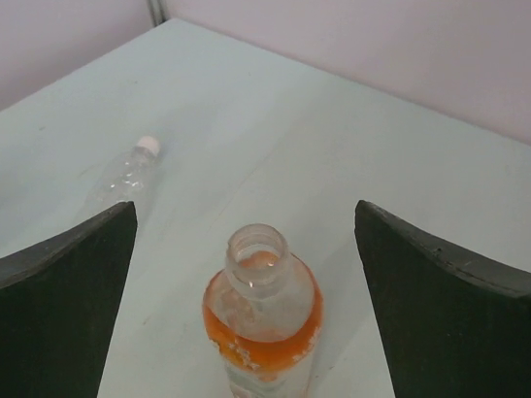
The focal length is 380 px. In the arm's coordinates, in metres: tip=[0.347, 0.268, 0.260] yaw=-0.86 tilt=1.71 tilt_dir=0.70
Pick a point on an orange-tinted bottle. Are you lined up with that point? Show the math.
Orange-tinted bottle: at (262, 311)
Going straight down, the gripper lands at: (249, 251)
Offset right in the image ≈ 0.004 m
Offset up in the image ≈ -0.012 m
Image right, in the arm's axes = (cos(yaw), sin(yaw)) = (cos(-0.86), sin(-0.86)) = (0.652, -0.758)
Image up, in the arm's axes = (-sin(yaw), cos(yaw)) = (0.758, 0.652)
Move = offset right × image right + offset up × image up = 0.004 × (0.652, -0.758) + (-0.012) × (0.758, 0.652) = (-0.006, -0.011) m
New position = tip + move = (0.347, 0.268) + (-0.006, -0.011) = (0.341, 0.257) m
Distance to move = √((-0.006)² + (-0.011)²) = 0.013 m
Lined up (within 0.02 m)? 0.013 < 0.02, so yes
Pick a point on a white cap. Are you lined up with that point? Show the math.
White cap: at (149, 143)
Going straight down, the gripper lands at: (249, 251)
Offset right in the image ≈ -0.139 m
Offset up in the image ≈ 0.277 m
Image right, in the arm's axes = (cos(yaw), sin(yaw)) = (cos(-0.86), sin(-0.86)) = (0.652, -0.758)
Image up, in the arm's axes = (-sin(yaw), cos(yaw)) = (0.758, 0.652)
Move = offset right × image right + offset up × image up = -0.139 × (0.652, -0.758) + 0.277 × (0.758, 0.652) = (0.119, 0.286) m
New position = tip + move = (0.347, 0.268) + (0.119, 0.286) = (0.466, 0.554) m
Distance to move = √(0.119² + 0.286²) = 0.310 m
Lined up (within 0.02 m)? 0.310 ≥ 0.02, so no
